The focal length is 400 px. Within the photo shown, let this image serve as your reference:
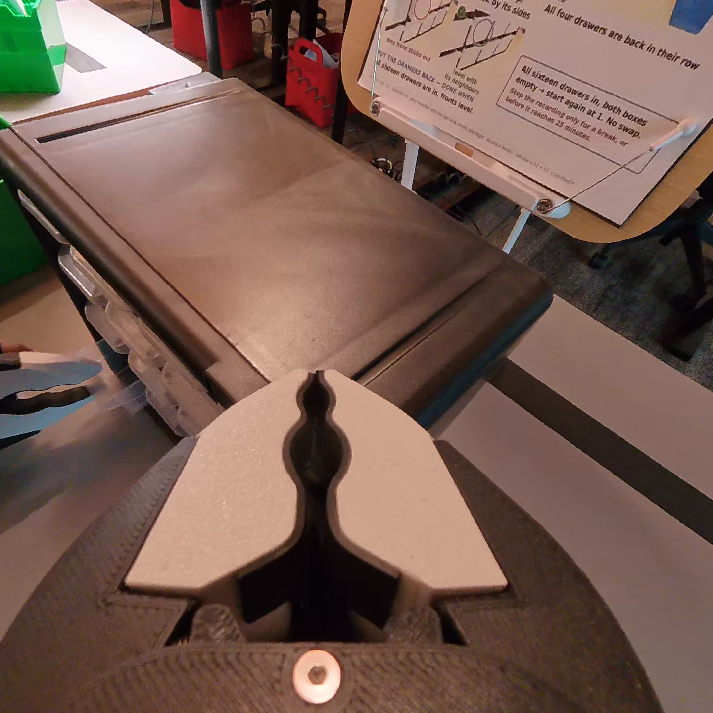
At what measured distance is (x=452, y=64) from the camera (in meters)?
0.39

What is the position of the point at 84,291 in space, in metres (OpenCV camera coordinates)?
(-0.146, -0.033, 0.203)

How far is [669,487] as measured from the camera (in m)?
0.41

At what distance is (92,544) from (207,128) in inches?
9.65

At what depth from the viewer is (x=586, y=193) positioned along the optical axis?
36.0 centimetres

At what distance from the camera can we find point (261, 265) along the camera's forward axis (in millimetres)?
178

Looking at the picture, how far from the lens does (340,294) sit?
17.8cm

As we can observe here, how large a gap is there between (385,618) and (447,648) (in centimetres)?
2.0

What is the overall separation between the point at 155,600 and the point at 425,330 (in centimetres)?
14.4

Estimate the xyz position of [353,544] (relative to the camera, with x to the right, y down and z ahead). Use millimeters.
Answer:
(-1, 34, 68)

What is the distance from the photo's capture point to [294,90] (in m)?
2.28

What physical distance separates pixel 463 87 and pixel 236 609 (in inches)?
17.20

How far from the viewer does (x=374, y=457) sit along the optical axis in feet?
0.29

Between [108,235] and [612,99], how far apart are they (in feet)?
1.18

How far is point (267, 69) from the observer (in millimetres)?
2604

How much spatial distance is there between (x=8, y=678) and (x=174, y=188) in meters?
0.20

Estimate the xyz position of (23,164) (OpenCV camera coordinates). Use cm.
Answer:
(-16.4, -9.2, 19.0)

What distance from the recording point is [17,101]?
23.78 inches
